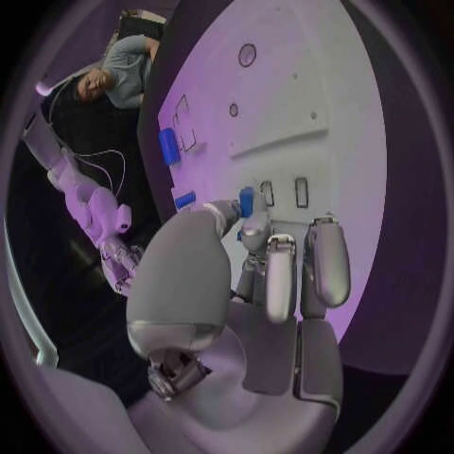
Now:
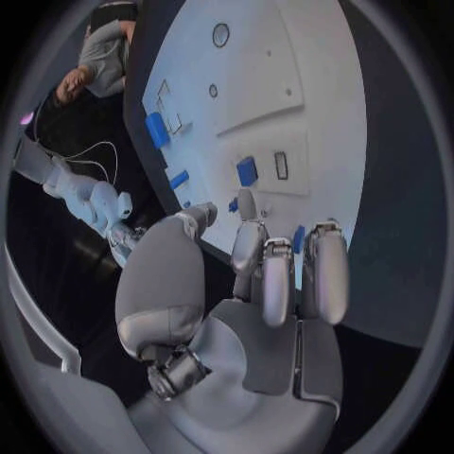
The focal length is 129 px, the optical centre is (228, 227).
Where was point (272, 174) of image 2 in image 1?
[291, 201]
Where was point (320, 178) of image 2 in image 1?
[340, 207]
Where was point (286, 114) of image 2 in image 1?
[308, 139]
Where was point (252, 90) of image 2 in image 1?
[275, 111]
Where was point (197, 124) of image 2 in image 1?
[212, 144]
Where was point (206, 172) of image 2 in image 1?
[216, 196]
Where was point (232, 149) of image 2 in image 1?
[247, 173]
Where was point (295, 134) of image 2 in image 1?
[317, 160]
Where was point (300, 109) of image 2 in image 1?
[324, 134]
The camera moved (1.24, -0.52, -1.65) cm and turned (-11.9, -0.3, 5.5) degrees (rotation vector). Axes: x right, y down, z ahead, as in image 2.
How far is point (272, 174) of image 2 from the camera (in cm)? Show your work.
Same point in image 1: (291, 201)
Lens distortion: too large to triangulate
Estimated depth ≈ 12.8 cm
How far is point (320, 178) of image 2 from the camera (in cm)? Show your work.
Same point in image 1: (340, 207)
Lens distortion: too large to triangulate
Estimated depth ≈ 10.0 cm
